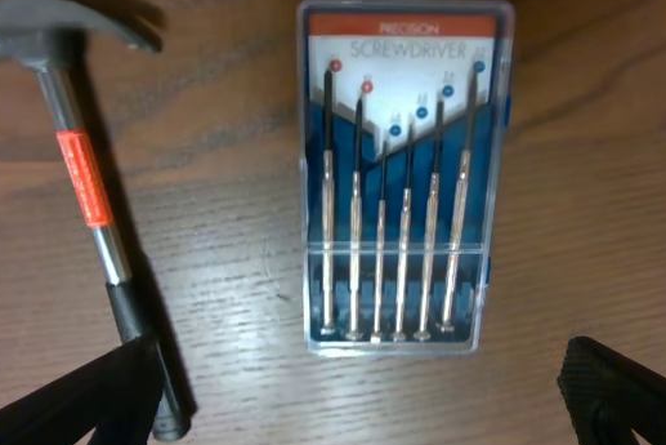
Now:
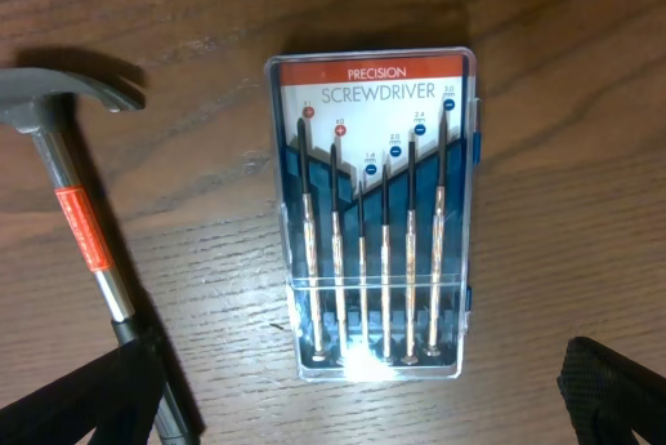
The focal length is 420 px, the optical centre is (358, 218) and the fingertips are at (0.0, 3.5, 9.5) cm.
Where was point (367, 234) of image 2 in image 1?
[387, 197]
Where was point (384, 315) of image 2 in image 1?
[399, 286]
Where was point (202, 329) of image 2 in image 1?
[203, 299]
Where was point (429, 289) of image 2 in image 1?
[447, 259]
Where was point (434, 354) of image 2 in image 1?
[448, 329]
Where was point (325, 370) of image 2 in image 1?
[333, 345]
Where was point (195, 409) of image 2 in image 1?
[188, 388]
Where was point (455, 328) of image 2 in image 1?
[472, 301]
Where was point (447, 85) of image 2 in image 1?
[478, 46]
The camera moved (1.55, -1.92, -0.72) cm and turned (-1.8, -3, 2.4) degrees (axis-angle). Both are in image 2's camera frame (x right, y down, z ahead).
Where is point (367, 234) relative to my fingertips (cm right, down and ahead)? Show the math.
Same point in image 1: (387, 197)
Lens distortion: small
Without the rotation = (387, 197) rotated by (1.8, 3, -2.4) degrees = (408, 182)
Disparity in y = 182 - 234 = -52 px
Pixels from centre = 182 - 218 = -36 px
Depth = (focal length × move down - pixels from centre × move ahead) / disparity = (420 × (-1.92) - (-36) × (-0.72)) / (-52) = (-806.4 - 25.92) / (-52) = -832.32 / (-52) = 16.0 cm
Right of the camera = (x - centre x) × depth / focal length = (367 - 358) × 16.0 / 420 = 0.3 cm
Down from the camera = (y - centre y) × depth / focal length = (234 - 218) × 16.0 / 420 = 0.6 cm
Offset = (right, down, depth) - fingertips = (0.3, 0.6, 16.0) - (0.0, 3.5, 9.5) = (0.3, -2.9, 6.5) cm
Is that point where the fingertips would close? no
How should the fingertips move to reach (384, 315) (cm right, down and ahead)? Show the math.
Same point in image 1: (399, 286)
Lens distortion: small
Without the rotation = (399, 286) rotated by (1.8, 3, -2.4) degrees = (424, 271)
Disparity in y = 271 - 315 = -44 px
Pixels from centre = 271 - 218 = 53 px
Depth = (focal length × move down - pixels from centre × move ahead) / disparity = (420 × (-1.92) - 53 × (-0.72)) / (-44) = (-806.4 - (-38.16)) / (-44) = -768.24 / (-44) = 17.5 cm
Right of the camera = (x - centre x) × depth / focal length = (384 - 358) × 17.5 / 420 = 1.1 cm
Down from the camera = (y - centre y) × depth / focal length = (315 - 218) × 17.5 / 420 = 4.0 cm
Offset = (right, down, depth) - fingertips = (1.1, 4.0, 17.5) - (0.0, 3.5, 9.5) = (1.1, 0.5, 8.0) cm
Is that point where the fingertips would close? no
